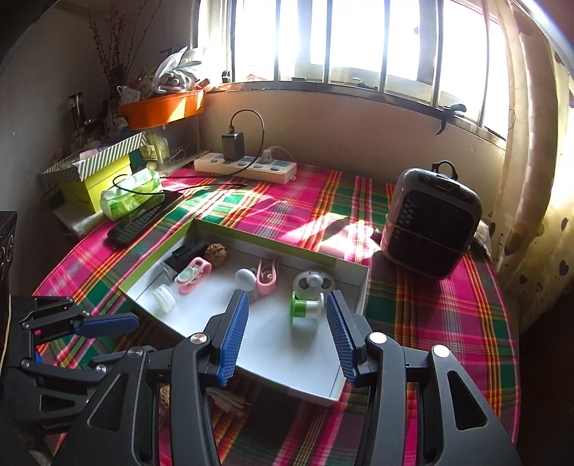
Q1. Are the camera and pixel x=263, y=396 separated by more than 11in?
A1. No.

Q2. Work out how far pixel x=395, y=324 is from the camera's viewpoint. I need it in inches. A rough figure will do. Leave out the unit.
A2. 8

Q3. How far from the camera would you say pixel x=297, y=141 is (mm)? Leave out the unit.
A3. 549

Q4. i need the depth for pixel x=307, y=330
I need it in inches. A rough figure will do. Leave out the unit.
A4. 8

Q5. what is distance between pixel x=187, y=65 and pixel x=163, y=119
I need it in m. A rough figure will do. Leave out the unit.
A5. 0.17

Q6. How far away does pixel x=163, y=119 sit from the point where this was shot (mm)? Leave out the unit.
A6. 439

